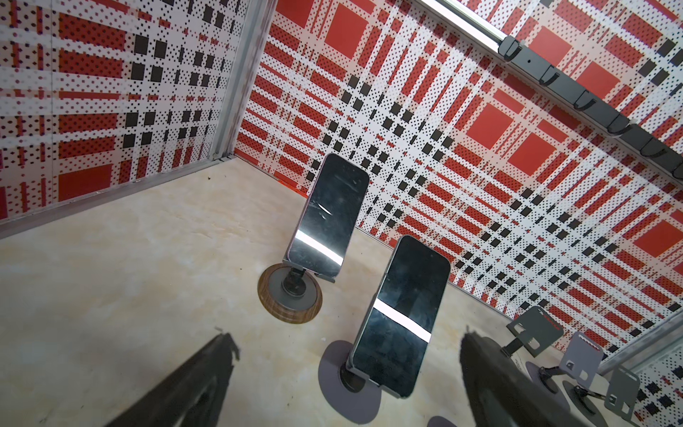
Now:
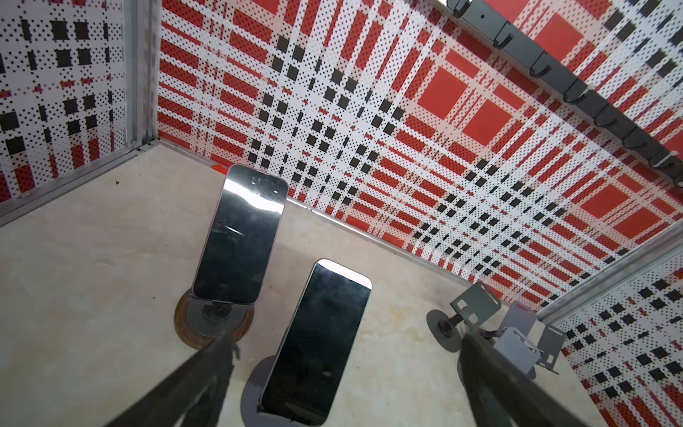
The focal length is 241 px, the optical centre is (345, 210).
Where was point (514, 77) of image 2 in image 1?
[556, 113]
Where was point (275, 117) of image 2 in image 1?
[337, 142]
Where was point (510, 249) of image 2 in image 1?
[559, 286]
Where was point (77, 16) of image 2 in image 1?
[210, 51]
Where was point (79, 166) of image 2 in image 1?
[175, 166]
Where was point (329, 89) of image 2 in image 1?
[387, 119]
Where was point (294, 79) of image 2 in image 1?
[358, 110]
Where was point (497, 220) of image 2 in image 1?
[544, 253]
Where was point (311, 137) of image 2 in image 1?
[365, 160]
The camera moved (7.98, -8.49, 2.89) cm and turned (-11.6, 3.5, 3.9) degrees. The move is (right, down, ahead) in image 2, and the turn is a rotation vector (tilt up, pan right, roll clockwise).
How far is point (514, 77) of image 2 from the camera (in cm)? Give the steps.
Match in image 1: (556, 113)
Lens distortion: small, but non-square pixels can throw off triangulation
Depth by eye ≈ 44.6 cm
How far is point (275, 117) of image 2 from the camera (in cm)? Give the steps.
Match in image 1: (337, 142)
Lens distortion: small
Without the rotation = (337, 142) rotated by (11.6, -3.5, -3.9) degrees = (314, 86)
Shift in x = 314 - 275 = 39 px
Pixels from centre = 314 - 345 = -31 px
Depth = (focal length · move right - pixels from centre · move ahead) / shift = (241 · 7.98 - (-31) · 2.89) / 39 = (1923.18 - (-89.59)) / 39 = 2012.77 / 39 = 51.6 cm
